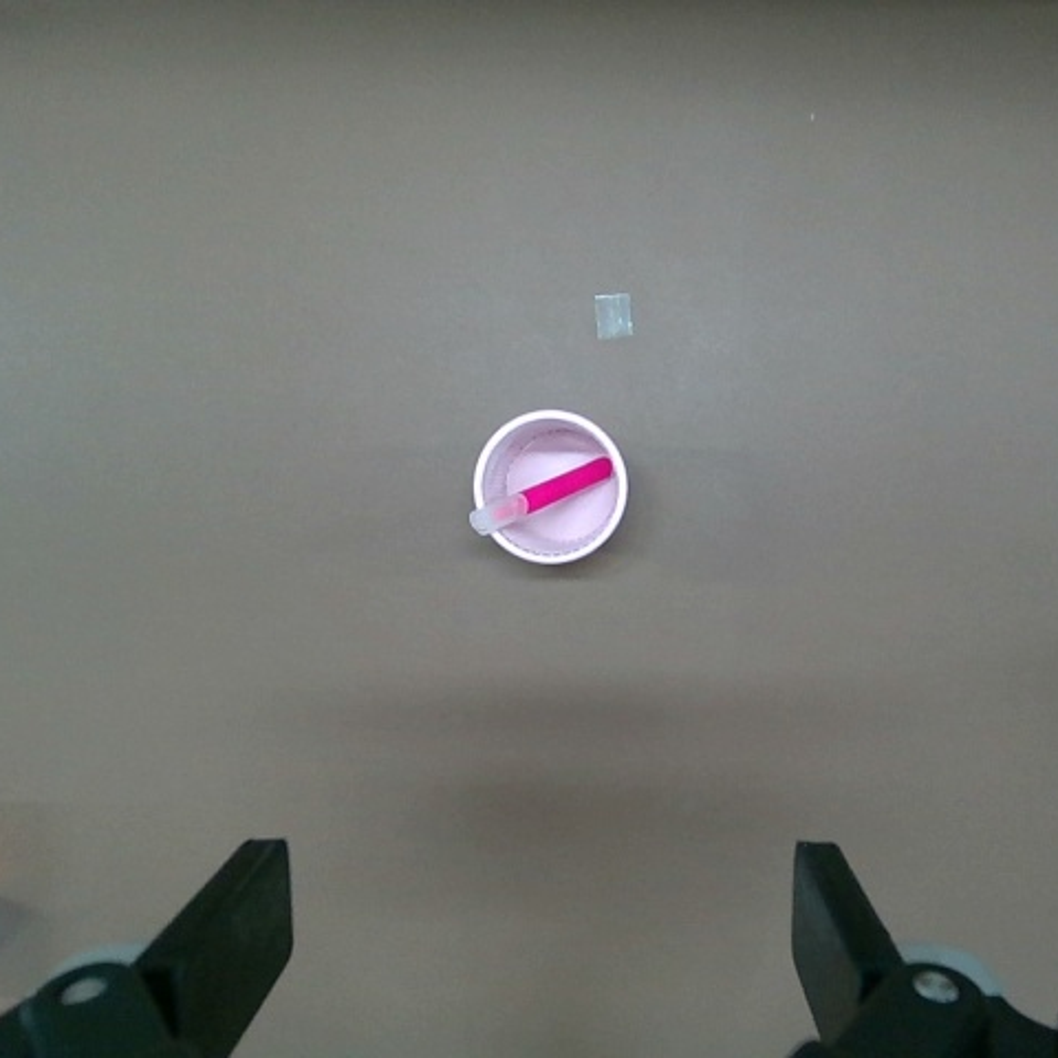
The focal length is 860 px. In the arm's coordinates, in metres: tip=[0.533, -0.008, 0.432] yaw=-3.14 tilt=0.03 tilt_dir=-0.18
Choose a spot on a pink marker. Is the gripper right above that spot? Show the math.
Pink marker: at (501, 512)
Where the gripper would land: (604, 575)
Error right in the picture ≈ -0.058 m
Error up in the picture ≈ 0.050 m
Picture right, in the arm's axes = (cos(yaw), sin(yaw)) = (cos(-3.14), sin(-3.14)) = (-1.000, -0.002)
Picture up, in the arm's axes = (-sin(yaw), cos(yaw)) = (0.002, -1.000)
Move = error right × picture right + error up × picture up = -0.058 × (-1.000, -0.002) + 0.050 × (0.002, -1.000) = (0.058, -0.050) m
New position = tip + move = (0.533, -0.008) + (0.058, -0.050) = (0.591, -0.058) m
Distance to move = √(0.058² + (-0.050)²) = 0.077 m
Lined up (within 0.02 m)? 0.077 ≥ 0.02, so no
